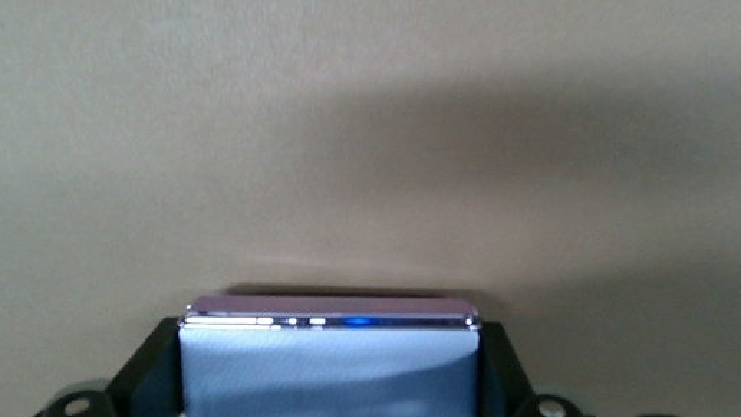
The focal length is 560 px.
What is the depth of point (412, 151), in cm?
14.6
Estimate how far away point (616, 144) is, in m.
0.141
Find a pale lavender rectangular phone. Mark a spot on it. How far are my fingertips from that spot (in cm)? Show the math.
Where the fingertips would meet: at (337, 341), depth ≈ 16.4 cm
Pale lavender rectangular phone: at (318, 388), depth ≈ 13.3 cm
Forward = object depth − fingertip depth = 13.3 − 16.4 = -3.1 cm
Right of the fingertips ≈ -0.3 cm
Down from the fingertips ≈ 0.0 cm
Distance = √(forward² + right² + down²) = √((-3.1)² + (-0.3)² + 0.0²) = 3.1 cm
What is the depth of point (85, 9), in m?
0.149
